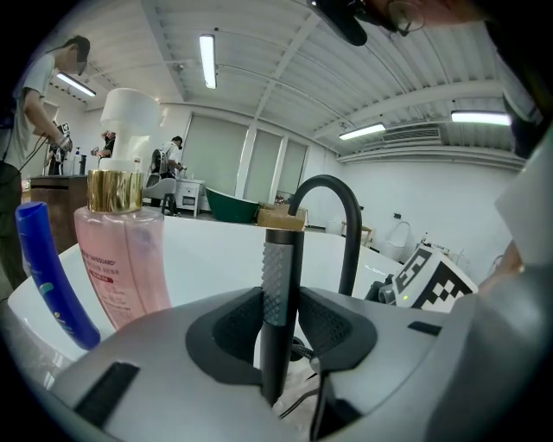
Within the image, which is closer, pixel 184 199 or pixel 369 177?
pixel 184 199

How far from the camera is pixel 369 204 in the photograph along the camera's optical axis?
3204mm

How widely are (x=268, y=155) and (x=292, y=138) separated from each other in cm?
88.3

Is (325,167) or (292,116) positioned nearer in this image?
(292,116)

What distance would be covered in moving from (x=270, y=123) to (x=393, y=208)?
383.1cm

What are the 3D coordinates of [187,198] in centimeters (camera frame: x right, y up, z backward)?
(-192.2, 50.3, -245.1)

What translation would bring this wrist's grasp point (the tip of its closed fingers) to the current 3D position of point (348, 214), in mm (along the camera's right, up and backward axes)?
(105, 66, -86)

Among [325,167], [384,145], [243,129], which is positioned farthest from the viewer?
[325,167]

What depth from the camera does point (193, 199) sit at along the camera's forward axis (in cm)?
250.0

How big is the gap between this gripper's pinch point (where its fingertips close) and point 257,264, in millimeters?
583

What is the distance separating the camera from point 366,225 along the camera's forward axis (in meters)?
3.220

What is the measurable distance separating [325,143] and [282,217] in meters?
2.899

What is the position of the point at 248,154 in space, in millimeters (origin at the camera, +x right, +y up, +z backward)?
(-780, 1794, -3155)

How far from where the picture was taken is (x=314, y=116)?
2504 mm

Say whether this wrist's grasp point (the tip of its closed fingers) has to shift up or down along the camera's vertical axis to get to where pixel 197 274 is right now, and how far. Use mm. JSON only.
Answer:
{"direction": "down", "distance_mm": 185}

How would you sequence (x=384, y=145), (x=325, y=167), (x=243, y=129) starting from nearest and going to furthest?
(x=384, y=145), (x=243, y=129), (x=325, y=167)

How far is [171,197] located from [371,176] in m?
4.397

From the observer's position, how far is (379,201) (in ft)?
9.604

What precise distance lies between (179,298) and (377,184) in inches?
168.12

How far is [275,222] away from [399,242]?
265.9 cm

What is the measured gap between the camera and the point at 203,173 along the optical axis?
9.578 ft

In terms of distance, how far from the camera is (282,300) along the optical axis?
0.095 metres

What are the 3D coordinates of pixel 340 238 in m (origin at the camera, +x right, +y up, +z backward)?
(0.528, -0.139, -1.059)

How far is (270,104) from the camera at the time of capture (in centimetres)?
236.1

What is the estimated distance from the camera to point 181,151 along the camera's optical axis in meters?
2.590

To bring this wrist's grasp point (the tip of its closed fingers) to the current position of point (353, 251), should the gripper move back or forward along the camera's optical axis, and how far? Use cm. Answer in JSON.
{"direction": "forward", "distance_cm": 7.6}
